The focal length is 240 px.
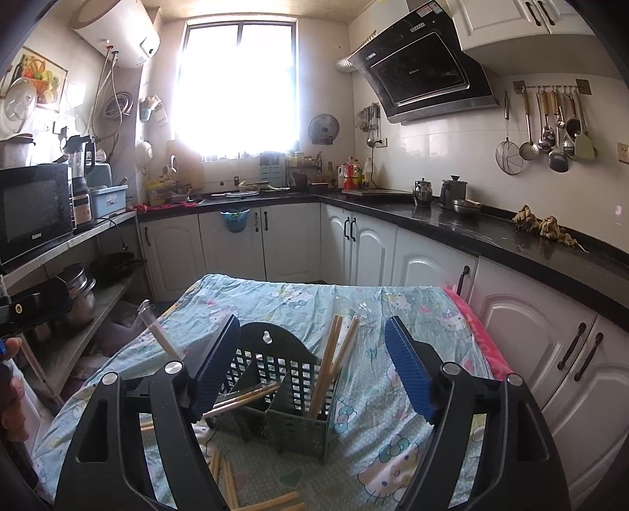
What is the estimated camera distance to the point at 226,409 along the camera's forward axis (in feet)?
0.671

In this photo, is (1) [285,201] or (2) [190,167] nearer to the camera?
(1) [285,201]

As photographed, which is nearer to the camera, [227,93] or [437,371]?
[437,371]

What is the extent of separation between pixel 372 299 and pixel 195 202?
54.56 inches

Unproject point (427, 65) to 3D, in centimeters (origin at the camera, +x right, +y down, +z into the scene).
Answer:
(59.9, -101.0, 85.4)

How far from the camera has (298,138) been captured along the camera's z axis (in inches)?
77.09

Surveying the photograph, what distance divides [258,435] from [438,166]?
1508mm

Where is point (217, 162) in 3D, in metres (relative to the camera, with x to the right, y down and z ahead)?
(-0.817, -0.813, 1.831)

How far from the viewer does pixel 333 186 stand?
2.040 metres

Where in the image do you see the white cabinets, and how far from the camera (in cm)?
[432, 271], 73.8 cm

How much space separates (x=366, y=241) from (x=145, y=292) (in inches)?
56.88

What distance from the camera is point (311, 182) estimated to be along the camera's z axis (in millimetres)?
1985

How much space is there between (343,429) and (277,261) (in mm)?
1439

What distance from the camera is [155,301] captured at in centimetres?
139.9

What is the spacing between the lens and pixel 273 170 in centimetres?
196.8

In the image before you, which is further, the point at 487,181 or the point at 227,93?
the point at 227,93

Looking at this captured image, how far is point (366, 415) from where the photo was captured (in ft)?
0.946

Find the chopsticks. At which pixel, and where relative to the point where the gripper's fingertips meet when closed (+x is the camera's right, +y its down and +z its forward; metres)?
[244, 398], offset (-0.075, 0.115, 0.092)

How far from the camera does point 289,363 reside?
26.3 cm
